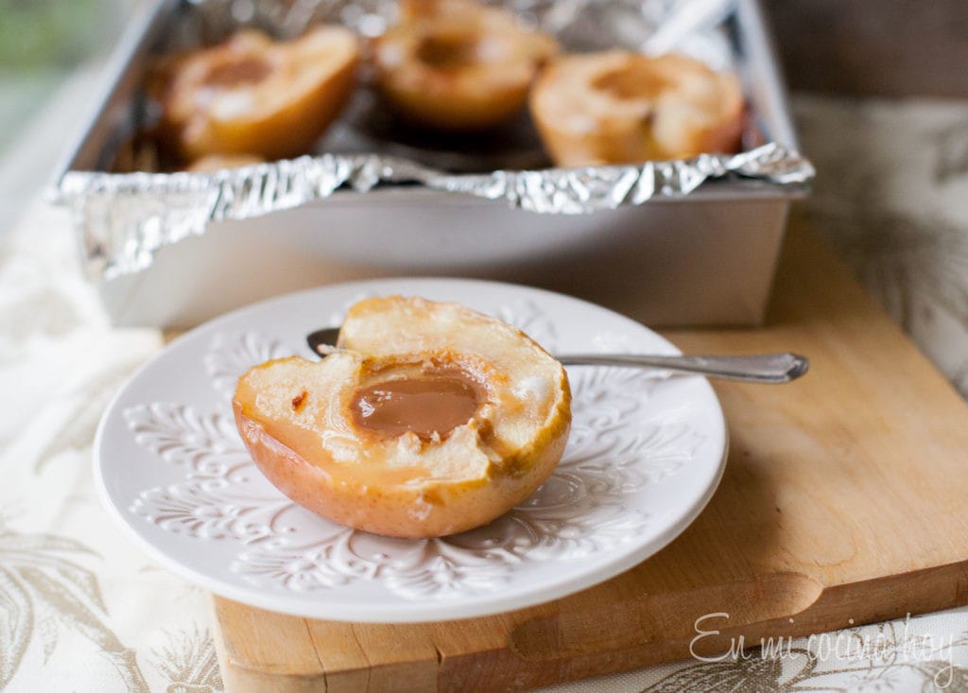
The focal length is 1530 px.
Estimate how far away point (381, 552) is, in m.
0.376
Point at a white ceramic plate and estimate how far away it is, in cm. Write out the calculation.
Position in the image: (405, 579)
Edge pixels: (99, 477), (724, 458)
Span in pixels = √((724 − 99)² + (477 − 458)²) = 625 px
Physical span ≈ 16.0 cm
Distance = focal length × physical span / span in pixels = 1530 × 16.0 / 625 = 39.2 cm
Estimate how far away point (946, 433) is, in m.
0.439
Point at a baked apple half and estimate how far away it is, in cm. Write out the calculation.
Position in the image: (410, 418)
Edge pixels: (239, 430), (570, 409)
Span in pixels = √((570 − 239)² + (430 − 409)²) = 332 px
Physical span ≈ 8.3 cm
Distance = focal length × physical span / span in pixels = 1530 × 8.3 / 332 = 38.3 cm
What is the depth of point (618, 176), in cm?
46.6
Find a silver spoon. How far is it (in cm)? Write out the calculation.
Position in the image: (697, 366)
Edge pixels: (306, 338), (805, 370)
Span in pixels = √((805 − 306)² + (370 − 338)²) = 500 px
Physical span ≈ 14.1 cm
Distance = focal length × physical span / span in pixels = 1530 × 14.1 / 500 = 43.1 cm
